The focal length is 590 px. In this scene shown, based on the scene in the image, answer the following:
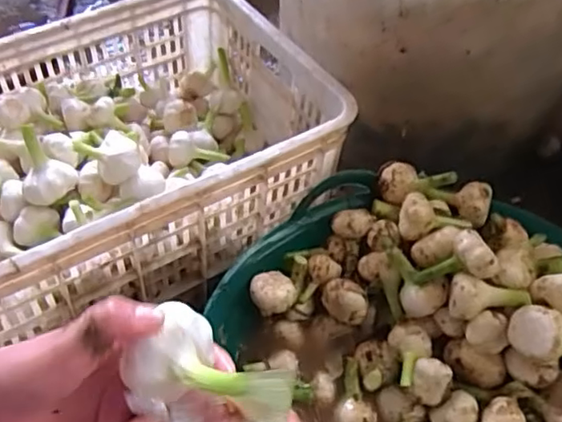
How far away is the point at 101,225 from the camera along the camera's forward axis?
560 mm

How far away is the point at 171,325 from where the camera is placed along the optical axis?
0.287 metres

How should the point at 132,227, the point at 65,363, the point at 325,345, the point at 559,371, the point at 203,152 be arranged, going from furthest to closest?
1. the point at 203,152
2. the point at 325,345
3. the point at 559,371
4. the point at 132,227
5. the point at 65,363

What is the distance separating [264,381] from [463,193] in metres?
0.528

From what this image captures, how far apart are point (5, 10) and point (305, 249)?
1.007 meters

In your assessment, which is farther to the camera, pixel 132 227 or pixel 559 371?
pixel 559 371

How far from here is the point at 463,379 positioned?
26.82 inches

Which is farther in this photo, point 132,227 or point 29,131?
point 29,131

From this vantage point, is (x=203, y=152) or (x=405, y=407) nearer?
(x=405, y=407)

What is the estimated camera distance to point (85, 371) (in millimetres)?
282

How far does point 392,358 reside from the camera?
684 millimetres

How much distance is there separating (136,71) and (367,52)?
362 millimetres

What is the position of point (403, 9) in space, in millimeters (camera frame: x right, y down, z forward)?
(156, -258, 763)

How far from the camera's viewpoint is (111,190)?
70.7cm

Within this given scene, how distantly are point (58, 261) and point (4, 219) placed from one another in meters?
0.174

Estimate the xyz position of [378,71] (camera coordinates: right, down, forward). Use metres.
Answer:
(0.139, -0.201, 0.854)

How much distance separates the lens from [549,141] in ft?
3.492

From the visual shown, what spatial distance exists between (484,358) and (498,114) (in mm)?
380

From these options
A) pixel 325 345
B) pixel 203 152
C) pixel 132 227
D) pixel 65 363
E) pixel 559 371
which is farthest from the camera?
pixel 203 152

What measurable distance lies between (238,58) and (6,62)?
0.332m

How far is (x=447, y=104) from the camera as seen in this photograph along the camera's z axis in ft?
2.830

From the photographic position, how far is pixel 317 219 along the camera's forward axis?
762mm

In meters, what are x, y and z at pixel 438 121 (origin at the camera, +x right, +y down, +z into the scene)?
(0.231, -0.132, 0.888)
